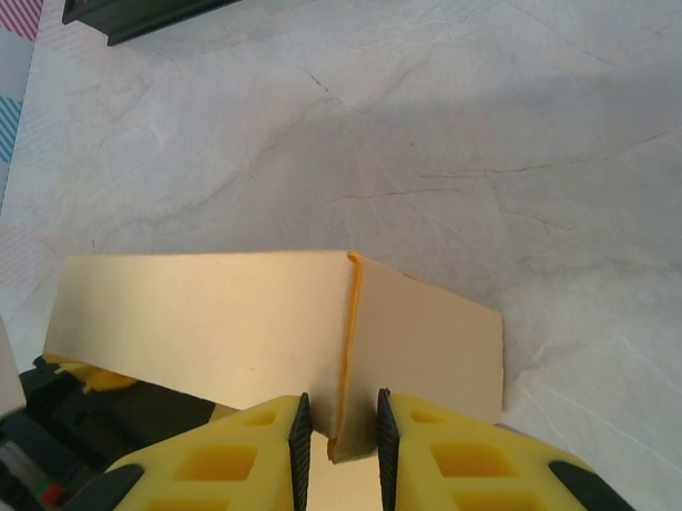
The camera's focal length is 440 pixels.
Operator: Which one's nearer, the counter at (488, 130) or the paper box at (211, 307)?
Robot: The paper box.
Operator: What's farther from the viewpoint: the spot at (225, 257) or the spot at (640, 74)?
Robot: The spot at (640, 74).
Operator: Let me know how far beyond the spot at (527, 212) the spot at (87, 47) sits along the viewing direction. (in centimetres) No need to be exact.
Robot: 28 cm.
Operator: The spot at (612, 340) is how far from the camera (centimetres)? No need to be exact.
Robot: 15 cm.
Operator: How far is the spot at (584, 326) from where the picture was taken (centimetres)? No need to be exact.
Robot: 15 cm.
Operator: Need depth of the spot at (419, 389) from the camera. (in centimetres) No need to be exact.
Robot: 12 cm.
